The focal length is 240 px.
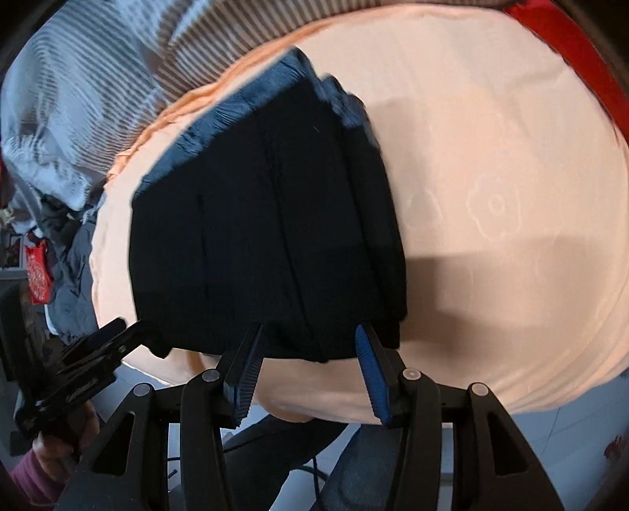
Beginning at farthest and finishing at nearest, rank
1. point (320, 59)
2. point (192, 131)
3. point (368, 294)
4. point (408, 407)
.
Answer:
point (320, 59)
point (192, 131)
point (368, 294)
point (408, 407)

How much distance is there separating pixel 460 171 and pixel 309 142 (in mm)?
110

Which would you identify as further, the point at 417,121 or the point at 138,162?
the point at 138,162

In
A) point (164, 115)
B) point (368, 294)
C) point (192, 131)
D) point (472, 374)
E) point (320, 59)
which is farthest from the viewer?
point (164, 115)

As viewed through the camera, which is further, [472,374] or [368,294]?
[472,374]

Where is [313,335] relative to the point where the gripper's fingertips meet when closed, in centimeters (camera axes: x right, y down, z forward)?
(0.0, -0.1, -0.5)

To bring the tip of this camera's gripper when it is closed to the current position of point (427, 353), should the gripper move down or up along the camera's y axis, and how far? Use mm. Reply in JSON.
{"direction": "down", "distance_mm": 24}

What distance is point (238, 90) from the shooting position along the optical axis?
12.8 cm

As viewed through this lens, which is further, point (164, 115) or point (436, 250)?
point (164, 115)

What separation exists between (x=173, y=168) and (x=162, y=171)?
1.8cm

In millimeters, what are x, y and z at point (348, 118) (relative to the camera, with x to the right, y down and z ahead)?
(21, -84, 117)

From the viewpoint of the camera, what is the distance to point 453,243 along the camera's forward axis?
143 millimetres

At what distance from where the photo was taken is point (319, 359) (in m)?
0.127

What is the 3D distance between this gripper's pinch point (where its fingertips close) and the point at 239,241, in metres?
0.073

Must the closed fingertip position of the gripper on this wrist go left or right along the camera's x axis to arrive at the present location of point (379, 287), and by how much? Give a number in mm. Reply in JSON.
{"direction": "right", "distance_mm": 31}

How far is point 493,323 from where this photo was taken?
5.11 inches

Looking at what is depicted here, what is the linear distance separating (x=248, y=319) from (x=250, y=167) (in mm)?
93

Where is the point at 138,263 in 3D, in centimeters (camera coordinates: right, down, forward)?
(-18.6, -0.5, 21.6)

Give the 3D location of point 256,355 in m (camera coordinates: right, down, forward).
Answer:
(-0.022, 0.036, 0.094)

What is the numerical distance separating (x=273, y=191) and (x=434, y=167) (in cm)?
11.7

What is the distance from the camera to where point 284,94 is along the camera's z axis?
113mm

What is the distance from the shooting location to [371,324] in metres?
0.107

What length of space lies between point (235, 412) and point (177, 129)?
0.463 m

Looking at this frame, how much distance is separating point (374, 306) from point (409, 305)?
60mm

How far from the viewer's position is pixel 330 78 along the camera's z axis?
0.116m

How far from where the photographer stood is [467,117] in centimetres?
13.6

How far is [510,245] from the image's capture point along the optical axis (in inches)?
4.89
